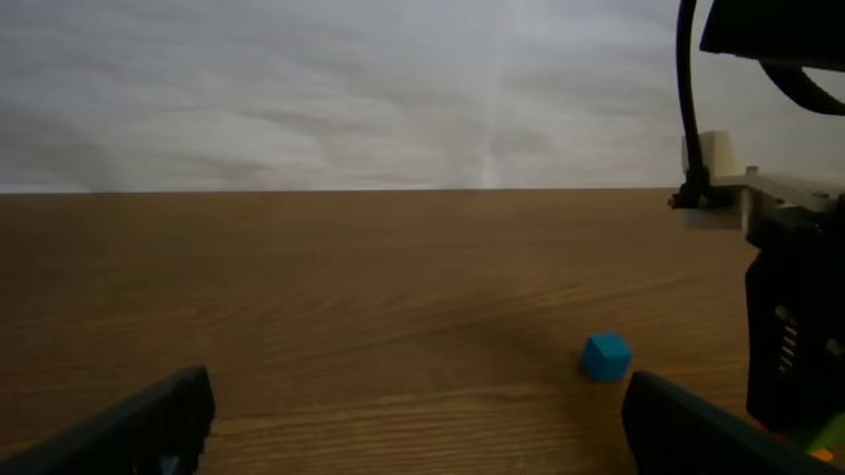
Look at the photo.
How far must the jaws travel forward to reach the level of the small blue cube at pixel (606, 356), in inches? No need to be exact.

8 in

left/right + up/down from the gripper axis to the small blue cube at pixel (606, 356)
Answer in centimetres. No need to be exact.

right: 14 cm and down: 16 cm

